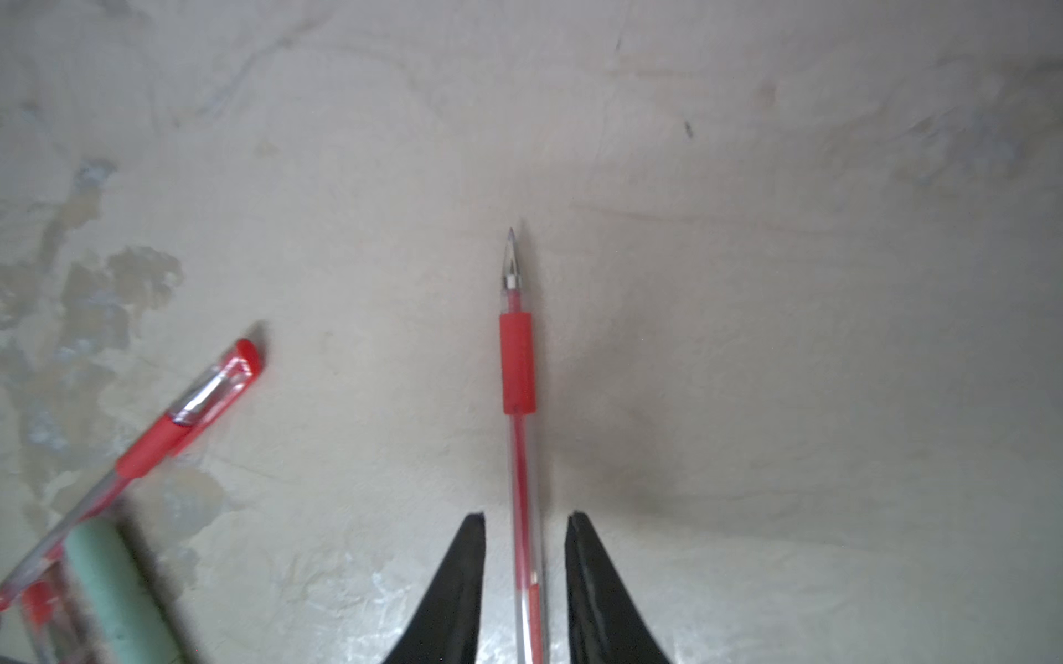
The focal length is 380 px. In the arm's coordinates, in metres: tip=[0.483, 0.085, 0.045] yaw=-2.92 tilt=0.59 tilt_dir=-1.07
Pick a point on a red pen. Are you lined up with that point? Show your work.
Red pen: pixel (234, 372)
Spot straight below the gripper: (535, 506)
Error right in the picture ≈ -0.109 m
Error up in the picture ≈ 0.040 m
Picture right, in the arm's axes = (cos(yaw), sin(yaw)) = (cos(-2.92), sin(-2.92)) = (-0.976, -0.220)
Picture up, in the arm's axes = (-sin(yaw), cos(yaw)) = (0.220, -0.976)
Move = error right × picture right + error up × picture up = -0.109 × (-0.976, -0.220) + 0.040 × (0.220, -0.976) = (0.115, -0.015) m
New position = tip + move = (0.483, 0.085) + (0.115, -0.015) = (0.598, 0.070) m
Distance to move = √(0.115² + (-0.015)²) = 0.116 m
Lined up (within 0.02 m)? 0.116 ≥ 0.02, so no
